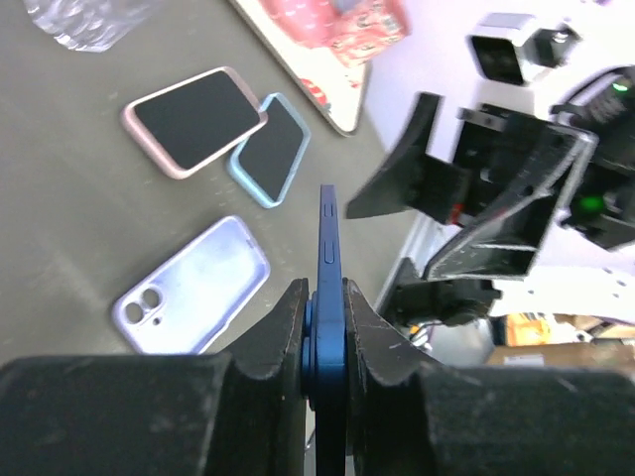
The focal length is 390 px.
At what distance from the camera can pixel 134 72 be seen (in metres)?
0.348

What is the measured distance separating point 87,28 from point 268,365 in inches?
13.23

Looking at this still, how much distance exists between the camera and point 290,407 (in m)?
0.073

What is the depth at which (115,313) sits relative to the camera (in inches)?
11.02

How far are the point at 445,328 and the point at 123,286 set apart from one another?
0.615m

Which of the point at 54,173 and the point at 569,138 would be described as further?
the point at 54,173

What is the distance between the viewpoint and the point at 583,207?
1.105 feet

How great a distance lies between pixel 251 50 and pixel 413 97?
14.48 inches

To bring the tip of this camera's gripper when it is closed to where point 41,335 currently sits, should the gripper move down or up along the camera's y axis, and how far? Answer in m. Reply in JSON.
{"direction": "down", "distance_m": 0.043}

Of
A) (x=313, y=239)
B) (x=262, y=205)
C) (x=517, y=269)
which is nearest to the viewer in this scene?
(x=517, y=269)

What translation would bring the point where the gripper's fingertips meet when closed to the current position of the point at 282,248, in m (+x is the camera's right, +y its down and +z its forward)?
(-0.047, -0.008, 0.296)

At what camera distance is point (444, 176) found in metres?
0.321

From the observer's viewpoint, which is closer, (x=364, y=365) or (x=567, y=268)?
(x=364, y=365)

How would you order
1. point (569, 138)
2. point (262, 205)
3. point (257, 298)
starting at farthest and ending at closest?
point (262, 205), point (257, 298), point (569, 138)

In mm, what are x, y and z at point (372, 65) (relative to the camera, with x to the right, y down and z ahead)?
(97, -335, 748)

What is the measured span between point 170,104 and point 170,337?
207 millimetres

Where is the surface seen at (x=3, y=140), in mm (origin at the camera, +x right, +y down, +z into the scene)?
(-213, -66, 255)

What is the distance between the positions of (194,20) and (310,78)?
7.81 inches

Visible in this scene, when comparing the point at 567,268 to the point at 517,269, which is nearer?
the point at 517,269

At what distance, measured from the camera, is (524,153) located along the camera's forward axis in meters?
0.263

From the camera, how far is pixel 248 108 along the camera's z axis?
429mm

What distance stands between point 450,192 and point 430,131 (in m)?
0.053

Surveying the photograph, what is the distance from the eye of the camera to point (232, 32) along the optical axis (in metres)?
0.474

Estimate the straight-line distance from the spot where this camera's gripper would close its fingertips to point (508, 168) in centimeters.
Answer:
19.3

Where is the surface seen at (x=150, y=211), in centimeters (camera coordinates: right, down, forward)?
(-14.6, -2.3, 32.7)

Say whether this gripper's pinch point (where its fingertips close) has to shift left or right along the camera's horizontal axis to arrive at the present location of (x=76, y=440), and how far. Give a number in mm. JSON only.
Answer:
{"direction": "left", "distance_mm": 20}

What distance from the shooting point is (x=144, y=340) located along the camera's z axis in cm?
29.1
